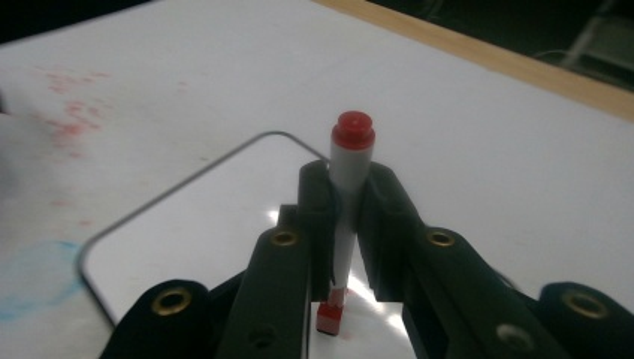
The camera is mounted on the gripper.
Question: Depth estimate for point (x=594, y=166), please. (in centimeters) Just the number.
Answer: 24.3

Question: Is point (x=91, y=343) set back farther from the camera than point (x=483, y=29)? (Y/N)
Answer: N

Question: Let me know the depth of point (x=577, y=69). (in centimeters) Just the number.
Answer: 126.1

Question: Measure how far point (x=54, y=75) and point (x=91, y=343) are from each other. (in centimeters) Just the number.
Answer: 26.9

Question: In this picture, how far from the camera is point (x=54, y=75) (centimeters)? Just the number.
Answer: 30.4

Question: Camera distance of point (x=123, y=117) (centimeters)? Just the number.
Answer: 26.7

